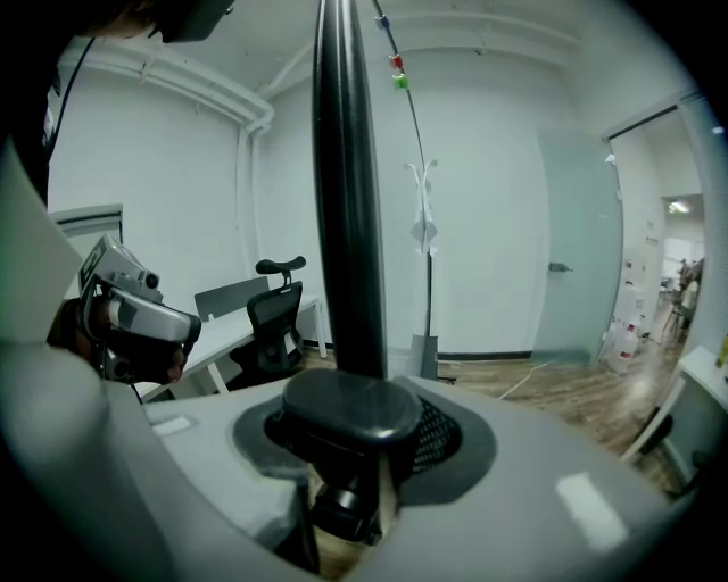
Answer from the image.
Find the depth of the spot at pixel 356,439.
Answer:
Maybe 53 millimeters.
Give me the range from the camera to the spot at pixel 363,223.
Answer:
72 millimeters from the camera.
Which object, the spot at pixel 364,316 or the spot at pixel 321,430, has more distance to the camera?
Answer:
The spot at pixel 364,316, it's more distant.
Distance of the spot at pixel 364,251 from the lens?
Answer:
The depth is 74 millimeters.
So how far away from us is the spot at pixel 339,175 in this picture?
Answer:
It's 68 millimeters away.
